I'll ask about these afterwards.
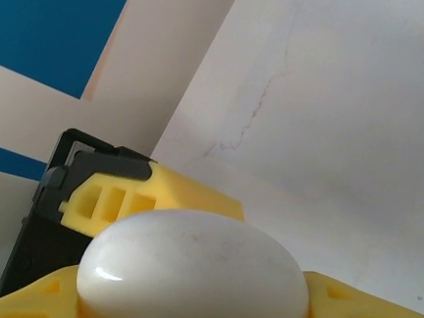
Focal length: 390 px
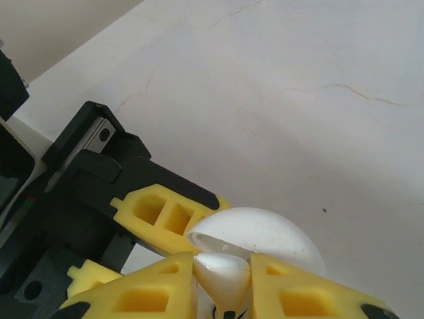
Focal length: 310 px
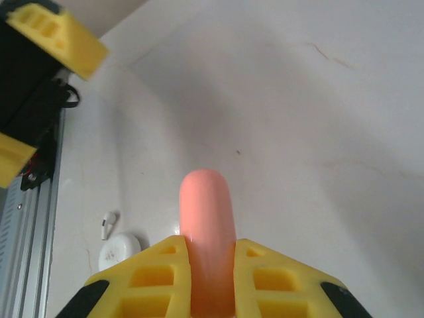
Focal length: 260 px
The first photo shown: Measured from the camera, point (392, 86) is 292 mm away.
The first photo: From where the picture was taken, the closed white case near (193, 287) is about 67 mm away.
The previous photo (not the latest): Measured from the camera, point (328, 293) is 68 mm away.
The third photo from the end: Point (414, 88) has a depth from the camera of 276 mm.
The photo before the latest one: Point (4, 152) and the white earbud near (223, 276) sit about 66 mm from each other.
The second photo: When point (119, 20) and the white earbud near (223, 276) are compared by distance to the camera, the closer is the white earbud near (223, 276).
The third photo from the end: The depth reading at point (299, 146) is 349 mm.
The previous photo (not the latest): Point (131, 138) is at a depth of 152 mm.
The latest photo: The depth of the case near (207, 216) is 92 mm.
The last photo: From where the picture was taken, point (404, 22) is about 251 mm away.
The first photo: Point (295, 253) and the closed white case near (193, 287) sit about 258 mm from each other.
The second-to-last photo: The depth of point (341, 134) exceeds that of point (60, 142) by 188 mm.
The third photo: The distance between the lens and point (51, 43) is 146 mm.
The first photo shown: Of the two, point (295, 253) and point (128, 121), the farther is point (128, 121).
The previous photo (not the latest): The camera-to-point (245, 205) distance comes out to 308 mm.
